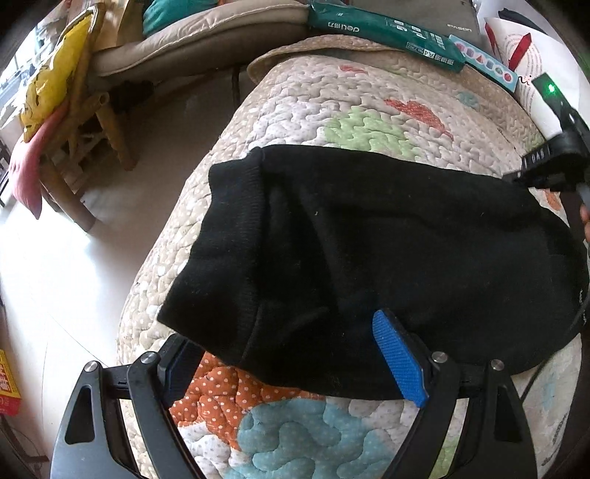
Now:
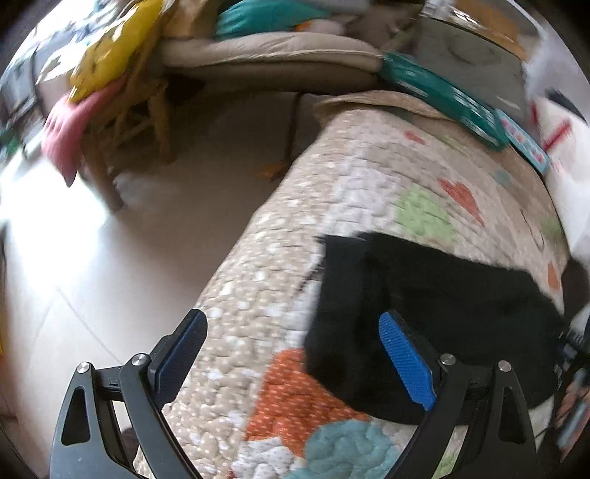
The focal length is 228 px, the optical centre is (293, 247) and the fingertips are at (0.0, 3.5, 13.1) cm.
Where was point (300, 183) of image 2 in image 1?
[224, 136]
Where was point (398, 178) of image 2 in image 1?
[332, 104]
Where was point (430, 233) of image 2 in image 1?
[377, 148]
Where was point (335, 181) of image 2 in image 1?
[255, 122]
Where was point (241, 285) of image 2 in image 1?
[164, 251]
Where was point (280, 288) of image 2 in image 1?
[191, 241]
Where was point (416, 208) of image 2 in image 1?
[356, 127]
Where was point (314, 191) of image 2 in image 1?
[234, 138]
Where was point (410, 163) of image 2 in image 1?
[348, 90]
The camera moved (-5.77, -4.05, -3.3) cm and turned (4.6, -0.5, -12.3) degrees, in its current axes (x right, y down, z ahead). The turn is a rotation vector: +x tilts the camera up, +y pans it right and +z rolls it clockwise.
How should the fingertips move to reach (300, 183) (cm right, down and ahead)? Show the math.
Same point in image 1: (224, 136)
Lens distortion: too large to triangulate
Depth by eye ≈ 26.2 cm
Right of the camera ≈ 0.9 cm
Down from the camera ≈ -7.6 cm
Offset = (right, down, depth) - fingertips = (0.9, -7.6, 26.2) - (0.0, 3.5, 13.1) = (0.9, -11.1, 13.1) cm
Would closing now pinch that exact spot? no
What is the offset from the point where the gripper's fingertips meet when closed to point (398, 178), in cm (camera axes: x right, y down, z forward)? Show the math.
Same point in image 1: (332, 104)
Lens distortion: too large to triangulate
Depth by eye ≈ 25.3 cm
Right of the camera ≈ 13.1 cm
Down from the camera ≈ -8.6 cm
Offset = (right, down, depth) - fingertips = (13.1, -8.6, 25.3) - (0.0, 3.5, 13.1) = (13.1, -12.1, 12.2) cm
Would closing now pinch that exact spot? no
